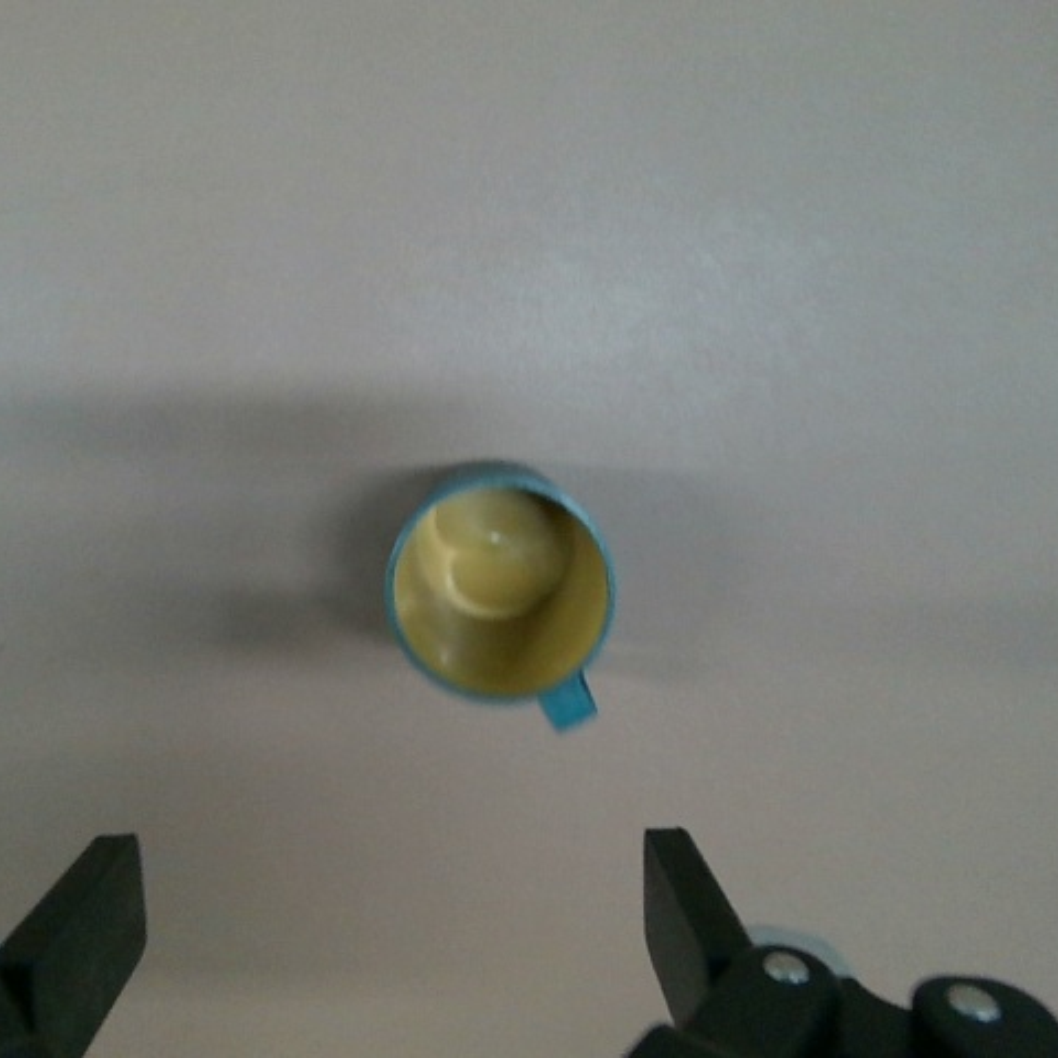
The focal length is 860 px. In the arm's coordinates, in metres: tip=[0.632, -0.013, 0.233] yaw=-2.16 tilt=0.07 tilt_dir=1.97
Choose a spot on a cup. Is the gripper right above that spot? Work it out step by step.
Cup: at (499, 578)
Where the gripper would land: (444, 574)
Offset right in the image ≈ 0.026 m
Offset up in the image ≈ -0.003 m
Image right, in the arm's axes = (cos(yaw), sin(yaw)) = (cos(-2.16), sin(-2.16)) = (-0.556, -0.831)
Image up, in the arm's axes = (-sin(yaw), cos(yaw)) = (0.831, -0.556)
Move = offset right × image right + offset up × image up = 0.026 × (-0.556, -0.831) + (-0.003) × (0.831, -0.556) = (-0.017, -0.020) m
Target = tip + move = (0.632, -0.013) + (-0.017, -0.020) = (0.615, -0.033) m
Length of the move = √((-0.017)² + (-0.020)²) = 0.026 m
Lined up (within 0.02 m)? 0.026 ≥ 0.02, so no
